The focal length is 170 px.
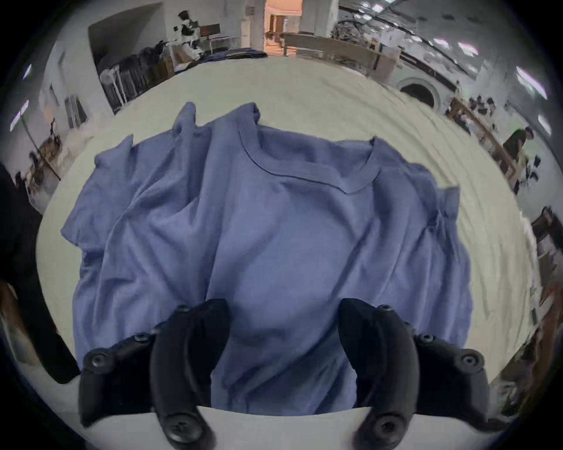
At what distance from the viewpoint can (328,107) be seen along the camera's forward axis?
241mm

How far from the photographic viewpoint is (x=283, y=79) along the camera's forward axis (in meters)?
0.28

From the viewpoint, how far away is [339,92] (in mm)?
277

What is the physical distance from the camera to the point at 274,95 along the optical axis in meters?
0.24

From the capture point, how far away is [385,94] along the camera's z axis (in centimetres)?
33.1

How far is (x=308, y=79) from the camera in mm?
289

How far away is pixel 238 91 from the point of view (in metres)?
0.25

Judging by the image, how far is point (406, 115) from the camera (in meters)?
0.29
